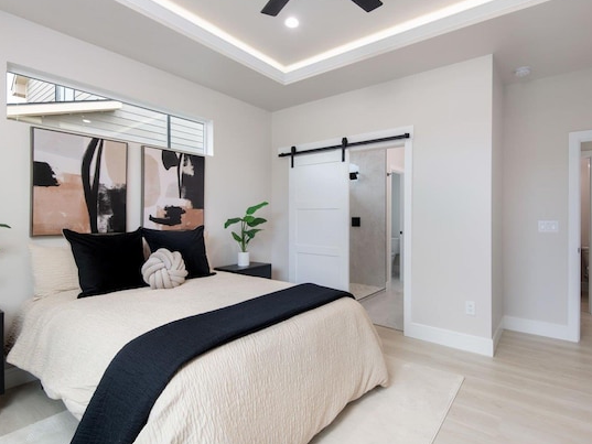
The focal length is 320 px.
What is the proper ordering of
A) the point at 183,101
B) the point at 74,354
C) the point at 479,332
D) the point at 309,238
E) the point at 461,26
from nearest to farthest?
the point at 74,354 < the point at 461,26 < the point at 479,332 < the point at 183,101 < the point at 309,238

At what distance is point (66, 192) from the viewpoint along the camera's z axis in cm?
263

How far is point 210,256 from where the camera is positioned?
3.70 meters

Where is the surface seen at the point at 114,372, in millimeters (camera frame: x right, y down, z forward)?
(-746, 622, 1344)

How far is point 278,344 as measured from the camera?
159cm

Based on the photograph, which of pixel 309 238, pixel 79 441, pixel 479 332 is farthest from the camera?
pixel 309 238

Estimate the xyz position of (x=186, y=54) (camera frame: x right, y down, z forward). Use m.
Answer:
(-0.98, -1.51, 2.88)

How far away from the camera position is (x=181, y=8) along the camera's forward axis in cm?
251

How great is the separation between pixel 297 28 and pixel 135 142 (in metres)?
1.82

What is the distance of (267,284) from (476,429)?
1.62 metres

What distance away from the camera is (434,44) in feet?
8.53

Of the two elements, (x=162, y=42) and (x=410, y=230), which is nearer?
(x=162, y=42)

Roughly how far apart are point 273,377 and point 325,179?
108 inches

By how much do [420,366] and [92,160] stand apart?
10.6 feet

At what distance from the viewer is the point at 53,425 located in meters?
1.92

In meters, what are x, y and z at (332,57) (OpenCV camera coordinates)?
(0.36, -1.62, 3.09)

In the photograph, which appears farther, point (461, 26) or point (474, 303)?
point (474, 303)

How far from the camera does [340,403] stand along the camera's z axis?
1.83m

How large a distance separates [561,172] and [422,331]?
7.03 feet

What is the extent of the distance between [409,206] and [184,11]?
2.65m

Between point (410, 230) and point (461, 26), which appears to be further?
point (410, 230)

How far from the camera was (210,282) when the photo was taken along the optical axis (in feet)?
8.69

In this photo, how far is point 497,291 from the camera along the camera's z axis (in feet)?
10.2
